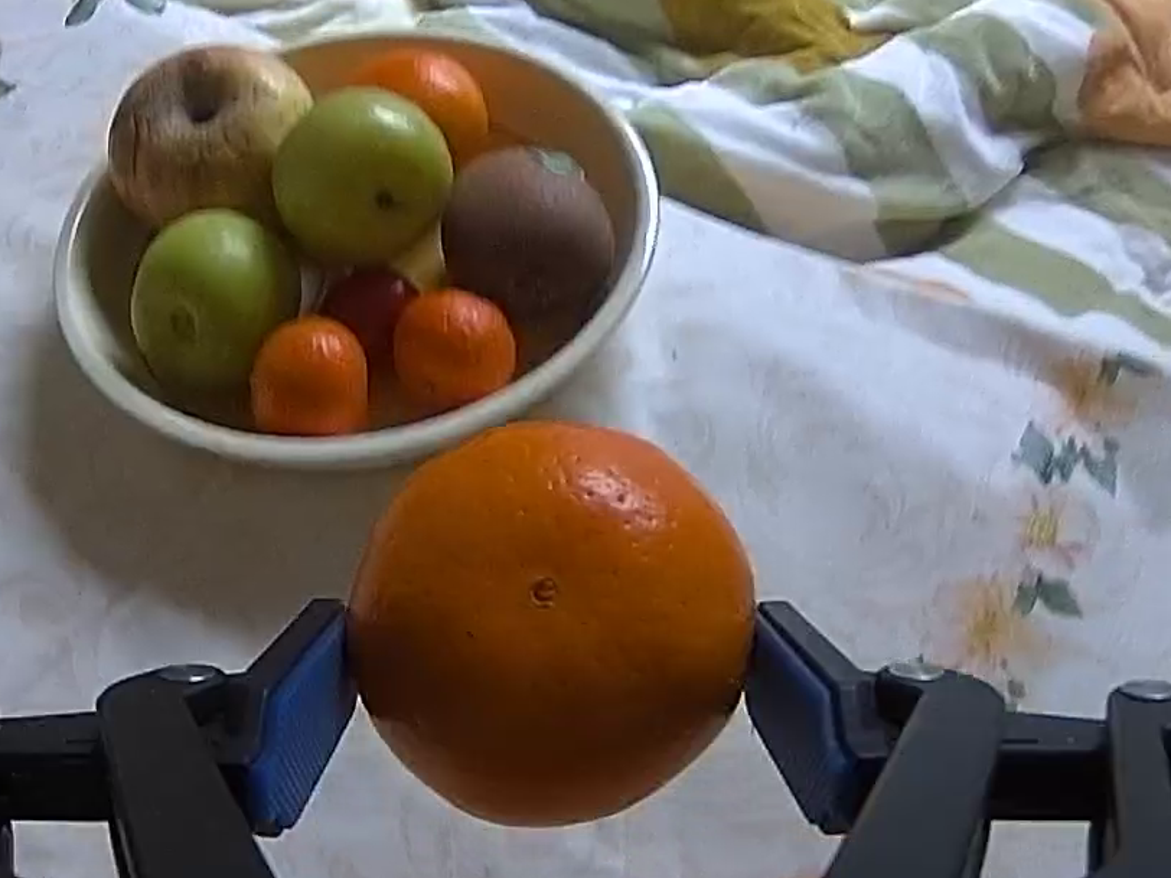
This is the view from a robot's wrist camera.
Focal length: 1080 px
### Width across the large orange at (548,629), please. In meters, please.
0.048 m.

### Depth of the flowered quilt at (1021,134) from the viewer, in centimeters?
65.8 cm.

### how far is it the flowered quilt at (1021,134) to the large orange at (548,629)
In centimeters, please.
65.6 cm.

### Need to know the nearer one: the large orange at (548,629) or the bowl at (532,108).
The large orange.

